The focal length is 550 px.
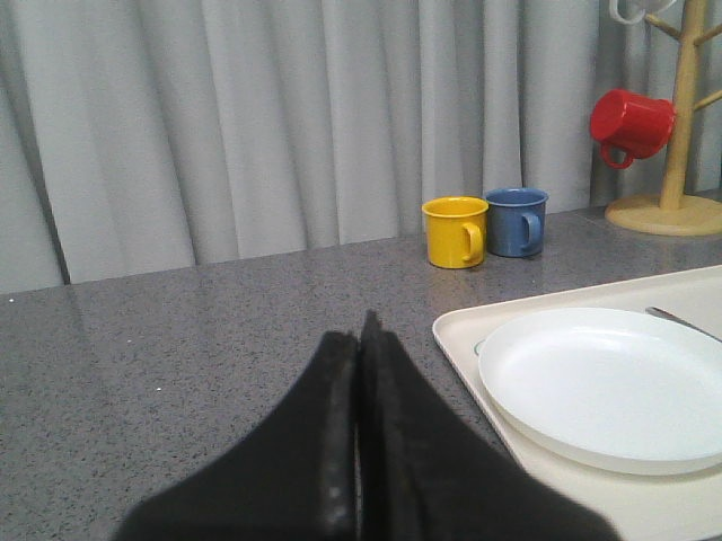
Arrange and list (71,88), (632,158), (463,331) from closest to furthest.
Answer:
(463,331) → (71,88) → (632,158)

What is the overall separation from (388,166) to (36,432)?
1.638 feet

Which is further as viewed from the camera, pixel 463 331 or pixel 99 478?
pixel 463 331

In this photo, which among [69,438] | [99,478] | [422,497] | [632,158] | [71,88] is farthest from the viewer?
[632,158]

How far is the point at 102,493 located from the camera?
362 mm

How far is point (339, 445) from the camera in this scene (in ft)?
0.23

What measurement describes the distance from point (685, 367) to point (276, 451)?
1.461ft

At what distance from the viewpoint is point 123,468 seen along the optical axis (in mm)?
382

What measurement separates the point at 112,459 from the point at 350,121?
47.6cm

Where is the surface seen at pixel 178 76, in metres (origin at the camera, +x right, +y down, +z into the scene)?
(-0.220, -0.204, 0.670)

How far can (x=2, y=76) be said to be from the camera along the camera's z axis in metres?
0.64

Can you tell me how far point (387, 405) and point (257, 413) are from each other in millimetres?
369

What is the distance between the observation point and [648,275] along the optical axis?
600 millimetres

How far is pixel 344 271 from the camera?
2.230 feet

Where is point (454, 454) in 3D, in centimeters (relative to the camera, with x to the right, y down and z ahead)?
(1.1, 2.6, 6.9)

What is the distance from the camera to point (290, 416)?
7.8 centimetres

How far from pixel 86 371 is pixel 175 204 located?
0.26 meters

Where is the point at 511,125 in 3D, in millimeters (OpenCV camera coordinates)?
(207, -166, 767)

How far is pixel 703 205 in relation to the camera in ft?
2.49

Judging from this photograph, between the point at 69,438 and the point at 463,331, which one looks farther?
the point at 463,331

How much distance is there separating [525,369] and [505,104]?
0.43 m

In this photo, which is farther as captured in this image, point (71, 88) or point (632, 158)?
point (632, 158)

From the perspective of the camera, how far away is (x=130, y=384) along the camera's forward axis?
1.569ft
